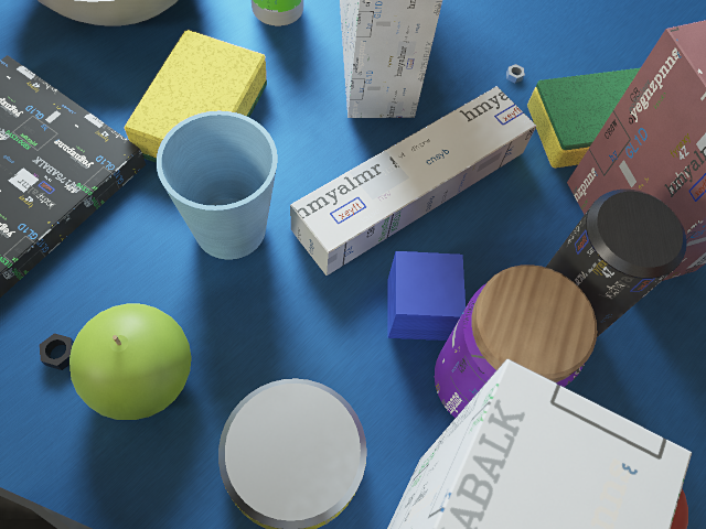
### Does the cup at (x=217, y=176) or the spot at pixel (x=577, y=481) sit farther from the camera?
the cup at (x=217, y=176)

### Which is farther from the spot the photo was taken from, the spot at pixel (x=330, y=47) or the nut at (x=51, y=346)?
the spot at pixel (x=330, y=47)

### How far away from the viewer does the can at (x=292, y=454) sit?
roughly 38.7 cm

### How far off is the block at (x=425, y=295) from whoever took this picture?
roughly 42.7 cm

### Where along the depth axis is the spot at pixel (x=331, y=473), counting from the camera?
roughly 38.4 cm

